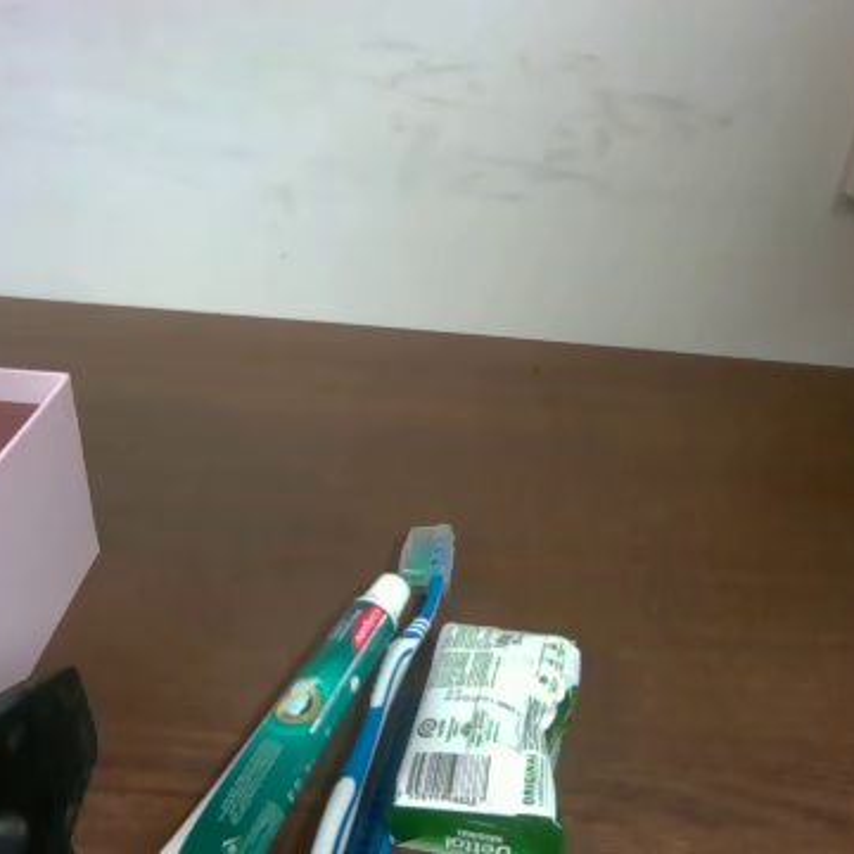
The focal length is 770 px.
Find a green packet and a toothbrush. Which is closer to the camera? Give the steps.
Green packet: pixel (475, 791), depth ≈ 23.6 cm
Toothbrush: pixel (428, 553), depth ≈ 36.0 cm
Depths: 23.6 < 36.0
Answer: green packet
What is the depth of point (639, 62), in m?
0.54
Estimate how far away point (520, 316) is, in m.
0.63
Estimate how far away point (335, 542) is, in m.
0.39
